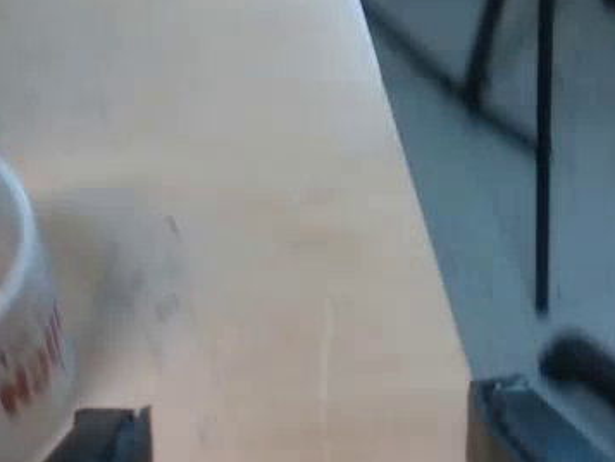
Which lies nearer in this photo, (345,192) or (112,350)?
(112,350)

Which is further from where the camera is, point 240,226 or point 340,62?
point 340,62

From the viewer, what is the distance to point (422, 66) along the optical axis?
1406 millimetres

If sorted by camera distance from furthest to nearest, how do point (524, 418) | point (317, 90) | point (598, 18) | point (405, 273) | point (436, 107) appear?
point (598, 18)
point (436, 107)
point (317, 90)
point (405, 273)
point (524, 418)

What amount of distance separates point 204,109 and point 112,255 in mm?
83

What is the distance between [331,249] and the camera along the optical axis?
42.6cm

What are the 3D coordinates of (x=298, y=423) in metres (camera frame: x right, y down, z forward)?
(-0.003, 0.070, 0.385)

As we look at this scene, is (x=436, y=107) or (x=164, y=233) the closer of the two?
(x=164, y=233)

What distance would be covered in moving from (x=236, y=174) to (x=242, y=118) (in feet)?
0.100

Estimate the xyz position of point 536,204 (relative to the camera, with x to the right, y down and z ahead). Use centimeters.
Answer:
(26.7, -3.1, 123.2)

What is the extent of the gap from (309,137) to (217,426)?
13.8 centimetres

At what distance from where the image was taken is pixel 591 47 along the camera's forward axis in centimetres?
150.1

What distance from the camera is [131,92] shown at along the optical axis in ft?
1.515

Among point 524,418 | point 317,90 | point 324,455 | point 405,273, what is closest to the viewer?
point 524,418

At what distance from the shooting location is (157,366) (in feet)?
1.291

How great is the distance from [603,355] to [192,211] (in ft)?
2.658

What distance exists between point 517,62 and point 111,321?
1.123m

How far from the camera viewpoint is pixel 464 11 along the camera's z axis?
1493 millimetres

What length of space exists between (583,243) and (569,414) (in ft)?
0.810

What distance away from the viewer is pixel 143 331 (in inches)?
15.77

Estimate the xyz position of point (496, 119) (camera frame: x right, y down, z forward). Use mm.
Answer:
(245, -144, 1366)

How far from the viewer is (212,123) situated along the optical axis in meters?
0.456

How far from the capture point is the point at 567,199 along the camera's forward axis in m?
1.353
